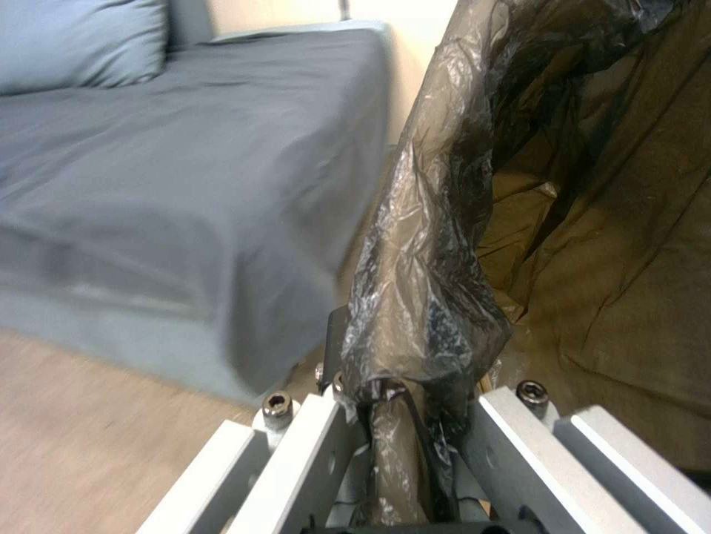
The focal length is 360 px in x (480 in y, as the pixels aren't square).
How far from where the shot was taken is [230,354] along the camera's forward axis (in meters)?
0.400

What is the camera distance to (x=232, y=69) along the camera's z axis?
0.791m

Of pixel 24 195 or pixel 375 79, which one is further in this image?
pixel 375 79

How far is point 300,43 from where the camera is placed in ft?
2.818

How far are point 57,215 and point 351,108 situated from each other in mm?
445

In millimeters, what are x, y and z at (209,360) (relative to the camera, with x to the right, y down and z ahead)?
(-219, 100, 550)

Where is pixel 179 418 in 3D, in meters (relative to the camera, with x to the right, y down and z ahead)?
(-0.287, 0.180, 0.596)

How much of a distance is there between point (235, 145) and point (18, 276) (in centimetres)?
37.3

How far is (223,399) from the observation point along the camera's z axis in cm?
61.2

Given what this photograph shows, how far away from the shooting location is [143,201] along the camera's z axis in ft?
1.390

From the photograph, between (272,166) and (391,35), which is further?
(391,35)

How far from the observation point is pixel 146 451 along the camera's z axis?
56.5 cm

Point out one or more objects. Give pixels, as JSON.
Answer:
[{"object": "black bag", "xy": [475, 222]}]

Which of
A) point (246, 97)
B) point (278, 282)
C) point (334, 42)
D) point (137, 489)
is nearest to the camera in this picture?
point (278, 282)

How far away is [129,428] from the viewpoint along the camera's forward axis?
59.5 centimetres

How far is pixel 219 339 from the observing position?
399 millimetres

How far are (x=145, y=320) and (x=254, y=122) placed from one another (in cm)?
28.0

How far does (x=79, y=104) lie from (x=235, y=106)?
40.9 centimetres
